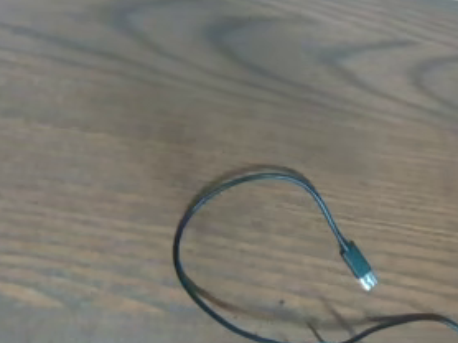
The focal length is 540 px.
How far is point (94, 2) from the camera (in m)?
0.465
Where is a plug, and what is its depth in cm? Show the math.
Pixel: (355, 259)
Edges: (346, 246), (373, 288)
Apparent span = sqrt((373 - 346)^2 + (288 - 246)^2) = 50 px
True span: about 4.3 cm
Distance = focal length * true span / apparent span = 540 * 4.3 / 50 = 46.4 cm
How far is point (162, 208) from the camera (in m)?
0.439
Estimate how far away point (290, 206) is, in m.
0.471
